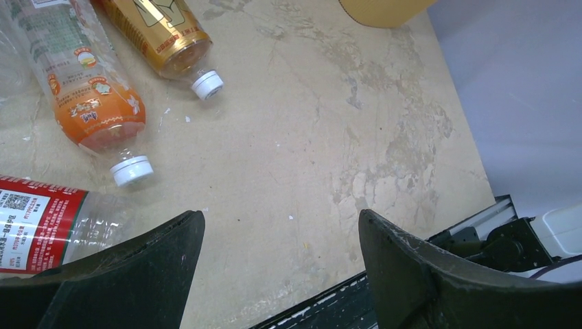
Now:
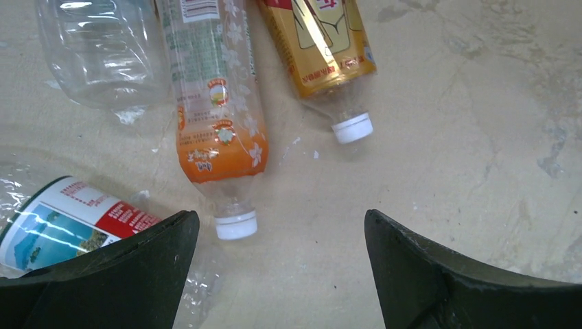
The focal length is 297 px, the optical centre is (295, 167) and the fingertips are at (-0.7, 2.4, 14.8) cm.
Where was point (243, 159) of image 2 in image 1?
[124, 106]
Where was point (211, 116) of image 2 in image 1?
[84, 76]
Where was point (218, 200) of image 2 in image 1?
[109, 154]
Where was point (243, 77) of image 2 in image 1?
[105, 50]
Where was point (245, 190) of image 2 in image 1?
[133, 139]
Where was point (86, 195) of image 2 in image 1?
out of view
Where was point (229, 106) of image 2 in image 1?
[99, 67]
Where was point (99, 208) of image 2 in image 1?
out of view
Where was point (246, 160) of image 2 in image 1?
[127, 107]
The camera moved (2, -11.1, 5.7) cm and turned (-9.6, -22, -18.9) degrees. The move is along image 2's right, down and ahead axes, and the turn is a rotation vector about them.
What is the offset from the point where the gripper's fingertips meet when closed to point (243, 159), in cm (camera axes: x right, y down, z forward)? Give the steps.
Same point in image 1: (124, 106)
Lens distortion: small
Without the rotation = (124, 106) rotated by (9.6, 22, 18.9) degrees = (280, 31)
Parallax in y = 31 - 159 = -128 px
Pixels from centre = 31 - 167 = -136 px
Depth = (focal length * move down - pixels from centre * move ahead) / parallax = (297 * (-11.1) - (-136) * 5.7) / (-128) = (-3296.7 - (-775.2)) / (-128) = -2521.5 / (-128) = 19.7 cm
Right of the camera = (x - centre x) * depth / focal length = (243 - 295) * 19.7 / 297 = -3.4 cm
Down from the camera = (y - centre y) * depth / focal length = (159 - 167) * 19.7 / 297 = -0.5 cm
From the fingertips = (right, down, depth) - fingertips = (-3.4, -0.5, 19.7) - (-0.7, 2.4, 14.8) = (-2.7, -2.9, 4.9) cm
Between the fingers? no
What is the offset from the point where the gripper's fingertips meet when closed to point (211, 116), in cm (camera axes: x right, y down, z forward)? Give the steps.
Same point in image 1: (84, 76)
Lens distortion: small
Without the rotation = (84, 76) rotated by (9.6, 22, 18.9) degrees = (256, -5)
Parallax in y = -5 - 116 = -121 px
Pixels from centre = -5 - 167 = -172 px
Depth = (focal length * move down - pixels from centre * move ahead) / parallax = (297 * (-11.1) - (-172) * 5.7) / (-121) = (-3296.7 - (-980.4)) / (-121) = -2316.3 / (-121) = 19.1 cm
Right of the camera = (x - centre x) * depth / focal length = (211 - 295) * 19.1 / 297 = -5.4 cm
Down from the camera = (y - centre y) * depth / focal length = (116 - 167) * 19.1 / 297 = -3.3 cm
From the fingertips = (right, down, depth) - fingertips = (-5.4, -3.3, 19.1) - (-0.7, 2.4, 14.8) = (-4.7, -5.7, 4.3) cm
Between the fingers? no
